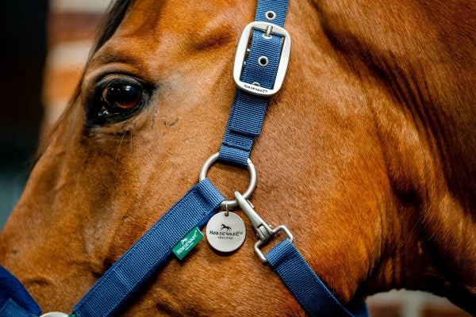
Give an estimate of the overall length of the green label tag at pixel (x=187, y=243). Reply in plain English.

around 27 millimetres

the silver buckle at pixel (x=243, y=53) how wide
Reply in plain English.

41 millimetres or so.

How long is the silver buckle at pixel (x=243, y=53), as best you can tell? Reply in plain English.

close to 58 millimetres

Distance between the metal ring on halter at pixel (x=247, y=189) and the round metal id tag at pixel (x=225, y=231) please
Reply in plain English.

Somewhere around 38 millimetres.

How wide must the gripper open to fit around the round metal id tag at pixel (x=225, y=231)? Reply in plain English.

My estimate is 31 millimetres.

How much distance lies between the green label tag at pixel (x=187, y=243) and the silver buckle at pixel (x=243, y=53), point to point? Reply in plain English.

About 158 millimetres, straight-line.

Wider than 30 millimetres? I mean the metal ring on halter at pixel (x=247, y=189).

yes

